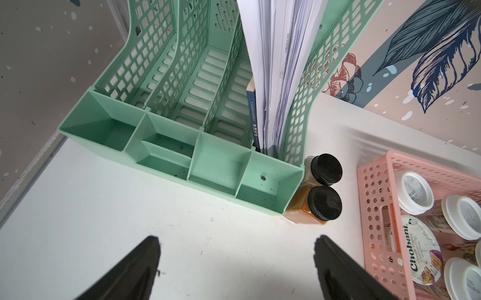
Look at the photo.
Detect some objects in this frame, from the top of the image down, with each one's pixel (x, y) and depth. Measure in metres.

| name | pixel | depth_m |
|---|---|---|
| white paper stack | [280, 35] | 0.138 |
| dark blue book | [250, 89] | 0.173 |
| green plastic desk organizer | [171, 105] | 0.323 |
| glass jar with black lid | [324, 169] | 0.242 |
| white-lidded plastic container | [415, 195] | 0.295 |
| glass jar with black lid | [311, 204] | 0.226 |
| pink plastic basket | [379, 205] | 0.304 |
| Chobani yogurt cup | [425, 260] | 0.273 |

